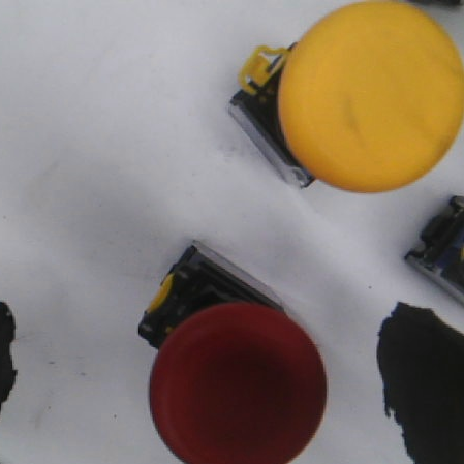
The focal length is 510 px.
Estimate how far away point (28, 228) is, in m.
0.17
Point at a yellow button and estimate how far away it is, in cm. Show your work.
Location: (373, 87)
Endpoints: (304, 165), (441, 28)
Apparent span = √((441 − 304)² + (165 − 28)²) = 194 px
Real span ≈ 3.8 cm
Depth = focal length × real span / apparent span = 510 × 3.8 / 194 = 10.0 cm
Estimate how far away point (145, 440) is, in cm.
18.7
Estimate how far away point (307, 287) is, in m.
0.18
